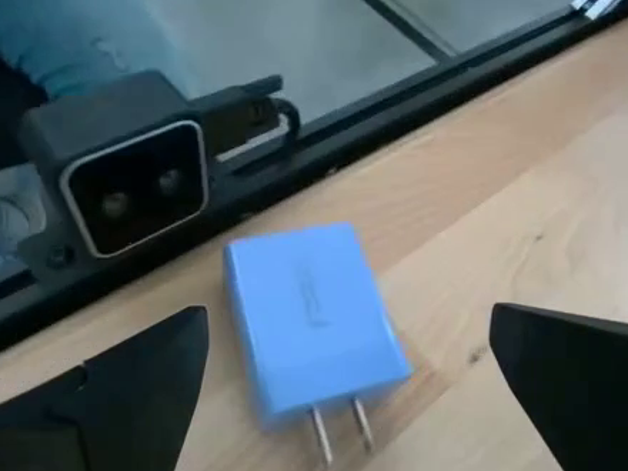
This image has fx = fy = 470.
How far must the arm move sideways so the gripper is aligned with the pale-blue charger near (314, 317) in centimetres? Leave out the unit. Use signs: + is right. -1
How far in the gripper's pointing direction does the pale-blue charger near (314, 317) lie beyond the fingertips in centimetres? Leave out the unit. 3
